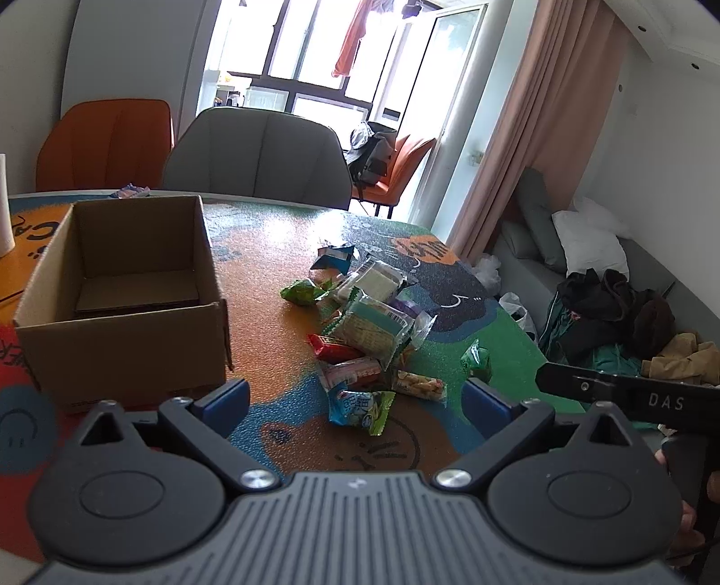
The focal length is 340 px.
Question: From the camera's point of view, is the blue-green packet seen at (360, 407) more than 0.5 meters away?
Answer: no

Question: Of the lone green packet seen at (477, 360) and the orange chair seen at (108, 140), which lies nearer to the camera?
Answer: the lone green packet

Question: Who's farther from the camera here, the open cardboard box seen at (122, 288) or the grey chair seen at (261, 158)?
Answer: the grey chair

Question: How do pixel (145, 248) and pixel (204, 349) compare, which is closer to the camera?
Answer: pixel (204, 349)

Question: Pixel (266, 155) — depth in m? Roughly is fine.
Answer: 0.78 meters

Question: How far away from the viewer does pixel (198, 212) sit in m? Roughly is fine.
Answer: 0.31 meters

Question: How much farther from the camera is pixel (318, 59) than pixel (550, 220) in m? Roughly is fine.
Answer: 0.70 meters

